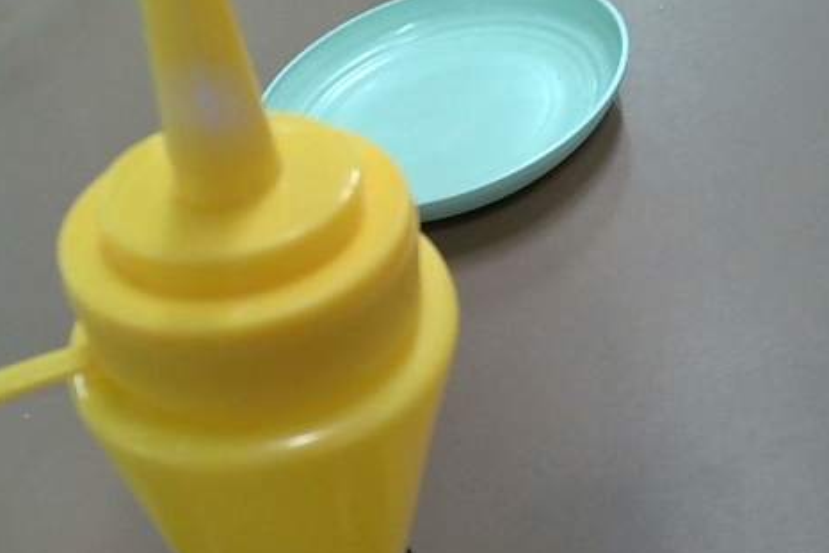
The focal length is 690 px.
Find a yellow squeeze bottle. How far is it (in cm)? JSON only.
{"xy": [265, 301], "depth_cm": 6.2}
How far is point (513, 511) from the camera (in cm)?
22.3
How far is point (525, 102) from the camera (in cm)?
34.7
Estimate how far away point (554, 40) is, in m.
0.366
